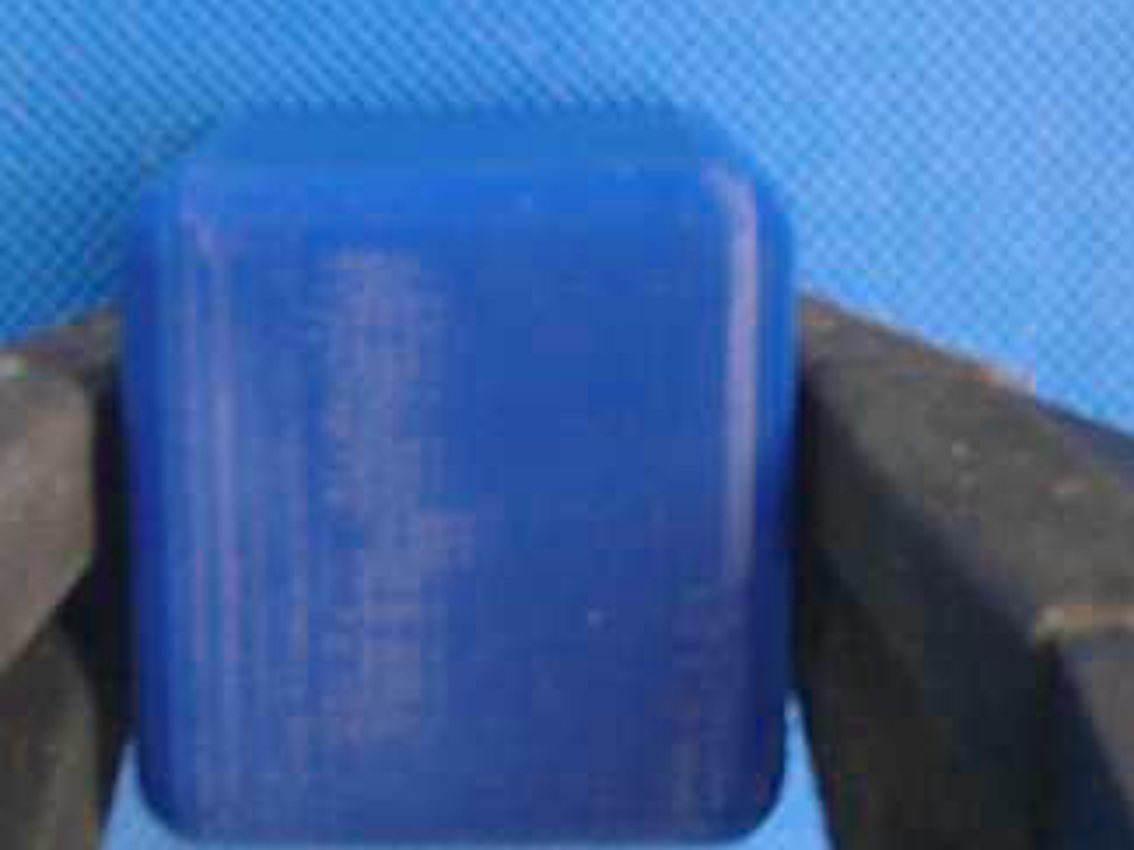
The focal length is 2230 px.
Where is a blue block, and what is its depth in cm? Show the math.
Location: (463, 365)
Edges: (134, 477), (785, 477)
Size in pixels = 785 - 134 = 651 px
Real size ~ 3.6 cm
Distance from the camera = focal length * real size / size in pixels = 2230 * 3.6 / 651 = 12.3 cm
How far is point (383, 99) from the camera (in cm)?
16.4
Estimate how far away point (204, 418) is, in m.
0.12
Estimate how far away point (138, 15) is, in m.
0.16
